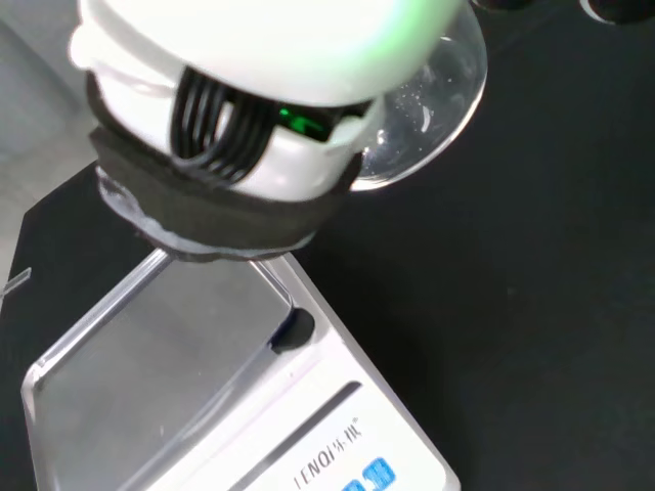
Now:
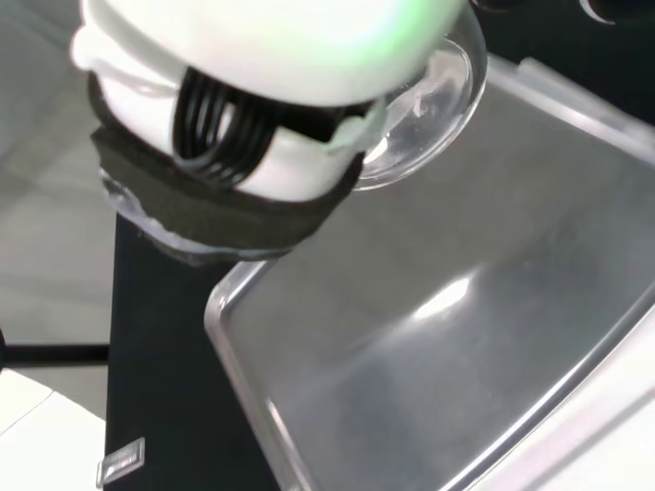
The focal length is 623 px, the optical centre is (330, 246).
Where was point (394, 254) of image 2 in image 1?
[147, 339]
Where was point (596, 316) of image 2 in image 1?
[227, 376]
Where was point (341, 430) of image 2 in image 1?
[86, 453]
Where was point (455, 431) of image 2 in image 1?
[145, 447]
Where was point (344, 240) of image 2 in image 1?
[123, 330]
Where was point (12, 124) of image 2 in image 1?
out of view
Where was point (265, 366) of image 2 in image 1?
[54, 415]
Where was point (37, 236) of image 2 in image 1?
out of view
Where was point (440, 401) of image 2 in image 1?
[143, 430]
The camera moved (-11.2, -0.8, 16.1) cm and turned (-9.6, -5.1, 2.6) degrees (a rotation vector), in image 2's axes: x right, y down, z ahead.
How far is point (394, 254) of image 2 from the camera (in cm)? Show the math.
Match in image 1: (147, 339)
Lens distortion: small
Without the rotation = (147, 339) rotated by (9.6, 5.1, -2.6) degrees = (210, 240)
Shift in x = 210 − 394 = -184 px
Pixels from centre = 210 − 330 = -120 px
Depth = (focal length × move right − pixels from centre × move ahead) ÷ shift = (623 × (-11.2) − (-120) × 16.1) ÷ (-184) = (-6977.6 − (-1932)) ÷ (-184) = -5045.6 ÷ (-184) = 27.4 cm
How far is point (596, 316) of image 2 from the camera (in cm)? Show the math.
Match in image 1: (227, 376)
Lens distortion: small
Without the rotation = (227, 376) rotated by (9.6, 5.1, -2.6) degrees = (288, 272)
Shift in x = 288 − 596 = -308 px
Pixels from centre = 288 − 330 = -42 px
Depth = (focal length × move right − pixels from centre × move ahead) ÷ shift = (623 × (-11.2) − (-42) × 16.1) ÷ (-308) = (-6977.6 − (-676.2)) ÷ (-308) = -6301.4 ÷ (-308) = 20.5 cm
